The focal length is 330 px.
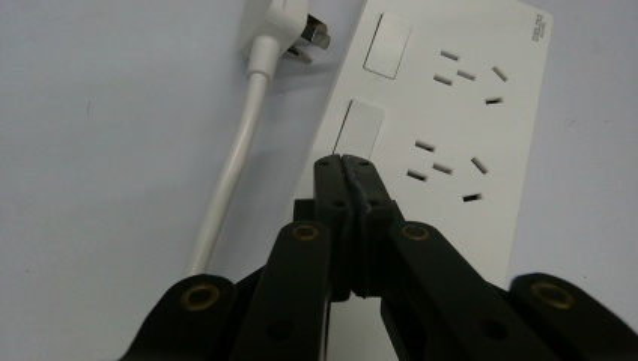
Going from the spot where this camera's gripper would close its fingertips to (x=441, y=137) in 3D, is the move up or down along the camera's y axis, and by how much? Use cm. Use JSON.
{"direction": "up", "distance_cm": 1.9}

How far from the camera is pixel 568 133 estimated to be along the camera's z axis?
0.17 m

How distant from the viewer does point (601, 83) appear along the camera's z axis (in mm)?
176

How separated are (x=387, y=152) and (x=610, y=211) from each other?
0.408 feet

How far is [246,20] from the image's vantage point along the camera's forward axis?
146 mm

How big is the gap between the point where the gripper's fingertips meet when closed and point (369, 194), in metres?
0.03

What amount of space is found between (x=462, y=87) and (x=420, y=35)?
0.095 feet

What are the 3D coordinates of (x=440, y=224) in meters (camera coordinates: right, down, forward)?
(0.046, 0.017, 0.123)

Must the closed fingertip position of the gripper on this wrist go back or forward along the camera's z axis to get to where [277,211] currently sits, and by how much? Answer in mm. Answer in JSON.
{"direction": "forward", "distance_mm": 31}

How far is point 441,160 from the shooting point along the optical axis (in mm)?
128

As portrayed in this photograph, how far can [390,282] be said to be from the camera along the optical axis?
0.07 metres

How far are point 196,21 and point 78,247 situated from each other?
114mm

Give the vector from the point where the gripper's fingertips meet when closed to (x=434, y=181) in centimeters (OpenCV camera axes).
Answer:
(3.5, -0.2, 1.5)

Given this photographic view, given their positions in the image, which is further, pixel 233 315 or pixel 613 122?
pixel 613 122

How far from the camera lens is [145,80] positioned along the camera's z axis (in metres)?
0.15

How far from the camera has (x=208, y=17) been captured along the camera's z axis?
6.25 inches

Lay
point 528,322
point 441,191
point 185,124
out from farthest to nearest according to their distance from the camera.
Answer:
point 185,124 > point 441,191 > point 528,322

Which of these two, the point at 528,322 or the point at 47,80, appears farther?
the point at 47,80

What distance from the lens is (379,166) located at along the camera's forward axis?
125 mm

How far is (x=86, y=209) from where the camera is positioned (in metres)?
0.13

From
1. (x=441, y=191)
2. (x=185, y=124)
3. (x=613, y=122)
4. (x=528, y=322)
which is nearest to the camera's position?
(x=528, y=322)

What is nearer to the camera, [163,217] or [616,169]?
[163,217]

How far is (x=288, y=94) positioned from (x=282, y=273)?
0.11 meters

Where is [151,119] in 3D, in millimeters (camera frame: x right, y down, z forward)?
(-75, -27, 145)

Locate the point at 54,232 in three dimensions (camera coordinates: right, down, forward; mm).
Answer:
(-107, 21, 131)

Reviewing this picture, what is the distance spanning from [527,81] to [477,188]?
0.06 m

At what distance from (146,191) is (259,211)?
4.8 centimetres
